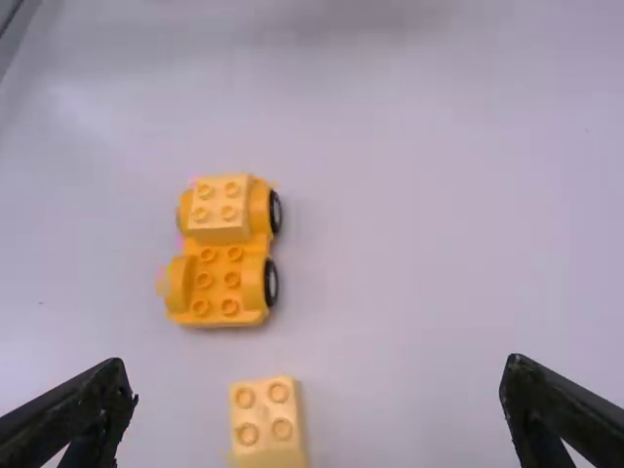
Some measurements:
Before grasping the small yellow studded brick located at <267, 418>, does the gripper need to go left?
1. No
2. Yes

2. Yes

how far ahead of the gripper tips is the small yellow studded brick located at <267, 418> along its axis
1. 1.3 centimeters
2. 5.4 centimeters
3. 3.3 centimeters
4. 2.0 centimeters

2. 5.4 centimeters

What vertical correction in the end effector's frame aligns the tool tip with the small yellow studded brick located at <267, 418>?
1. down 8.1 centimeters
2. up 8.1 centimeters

1. down 8.1 centimeters

